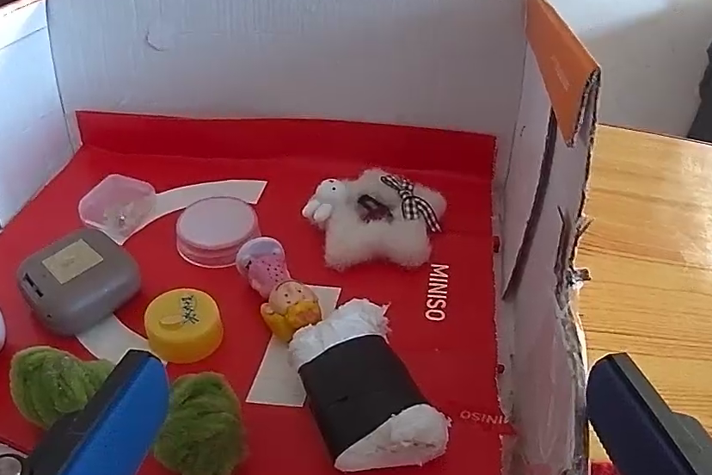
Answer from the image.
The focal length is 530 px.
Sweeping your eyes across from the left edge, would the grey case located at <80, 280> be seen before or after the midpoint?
before
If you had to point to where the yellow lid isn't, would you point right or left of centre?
right
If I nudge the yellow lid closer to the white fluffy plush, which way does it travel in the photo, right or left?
right
